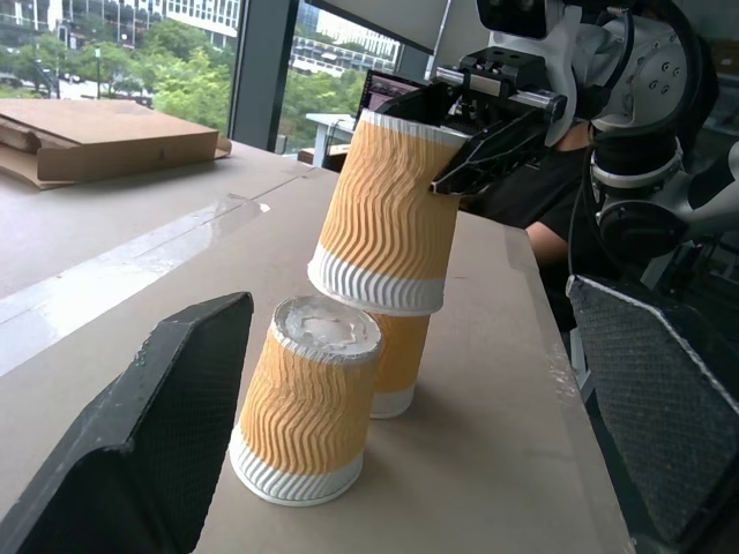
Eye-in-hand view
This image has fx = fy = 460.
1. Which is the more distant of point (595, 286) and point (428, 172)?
Point (428, 172)
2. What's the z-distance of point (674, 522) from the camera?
6.5 cm
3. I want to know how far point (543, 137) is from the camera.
24.5 cm
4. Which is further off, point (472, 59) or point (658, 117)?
Point (658, 117)
